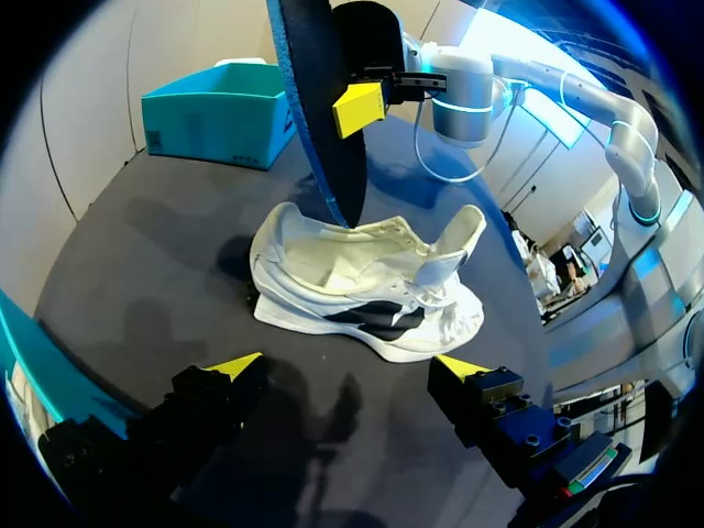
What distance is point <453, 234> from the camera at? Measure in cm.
Roughly 18.7 cm.
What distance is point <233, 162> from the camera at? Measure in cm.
Roughly 34.9 cm.
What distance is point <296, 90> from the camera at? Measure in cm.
Roughly 6.1 cm.
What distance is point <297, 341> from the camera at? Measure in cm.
Roughly 23.5 cm.
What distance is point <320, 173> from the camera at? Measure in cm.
Roughly 9.3 cm.
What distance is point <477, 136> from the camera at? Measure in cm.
Roughly 30.8 cm.
